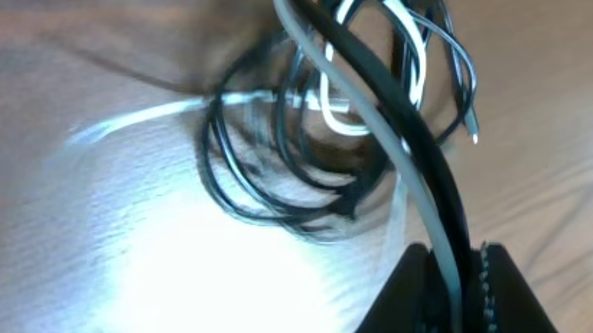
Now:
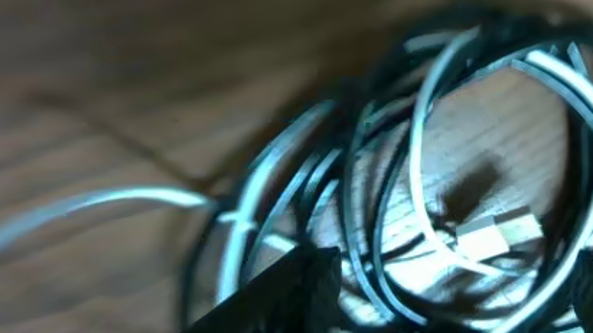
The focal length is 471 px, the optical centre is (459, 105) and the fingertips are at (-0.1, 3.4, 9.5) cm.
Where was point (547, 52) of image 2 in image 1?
out of view
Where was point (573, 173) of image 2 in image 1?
[396, 65]
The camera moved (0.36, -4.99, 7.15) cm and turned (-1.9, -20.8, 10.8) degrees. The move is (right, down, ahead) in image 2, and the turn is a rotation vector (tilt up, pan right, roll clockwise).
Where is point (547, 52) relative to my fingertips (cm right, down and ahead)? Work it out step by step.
Same point in image 1: out of view, so can't triangulate
Depth by eye ≈ 15.7 cm
Right of the camera = (x − centre x) × depth / focal length = (547 − 459) × 15.7 / 471 = 2.9 cm
Down from the camera = (y − centre y) × depth / focal length = (52 − 105) × 15.7 / 471 = -1.8 cm
From the fingertips = (right, down, depth) − fingertips = (2.9, -1.8, 15.7) − (-0.1, 3.4, 9.5) = (3.0, -5.2, 6.2) cm
If I closed now, would that point be between the fingertips? no
